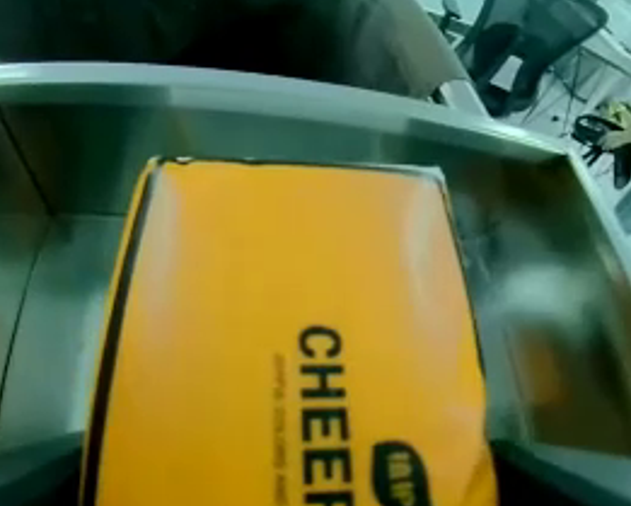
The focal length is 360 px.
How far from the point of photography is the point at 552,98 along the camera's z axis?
2.427 metres

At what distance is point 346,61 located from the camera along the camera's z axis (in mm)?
333

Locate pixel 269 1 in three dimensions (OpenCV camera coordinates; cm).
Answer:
(-4.5, -25.5, 32.7)

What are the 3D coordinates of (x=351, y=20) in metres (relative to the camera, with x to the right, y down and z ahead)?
(0.035, -0.217, 0.308)

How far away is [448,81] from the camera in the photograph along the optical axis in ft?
0.628

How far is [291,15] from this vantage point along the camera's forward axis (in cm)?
33.6

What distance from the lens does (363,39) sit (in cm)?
29.6

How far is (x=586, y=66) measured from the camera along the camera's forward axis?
215.3 centimetres

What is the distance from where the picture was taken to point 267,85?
14.1 cm

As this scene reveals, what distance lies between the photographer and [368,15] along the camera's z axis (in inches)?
11.30

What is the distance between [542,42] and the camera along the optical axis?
4.093ft

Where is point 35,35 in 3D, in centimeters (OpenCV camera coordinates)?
(-29.6, -23.5, 29.6)
